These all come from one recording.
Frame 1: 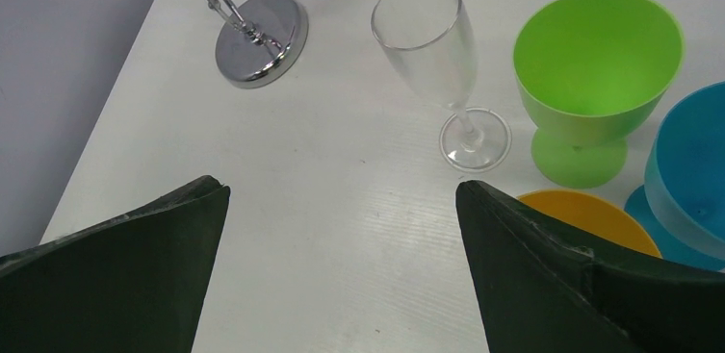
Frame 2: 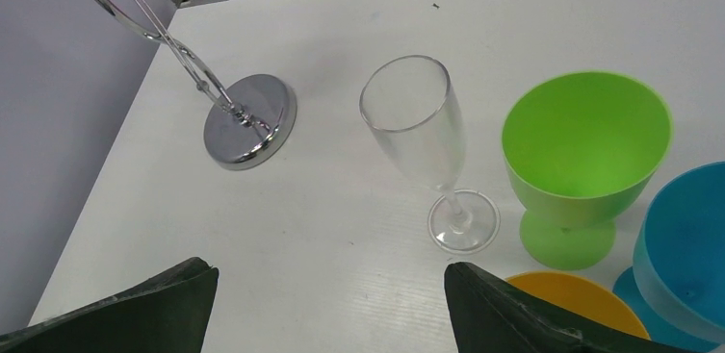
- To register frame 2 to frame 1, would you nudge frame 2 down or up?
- Up.
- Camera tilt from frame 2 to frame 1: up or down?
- Down.
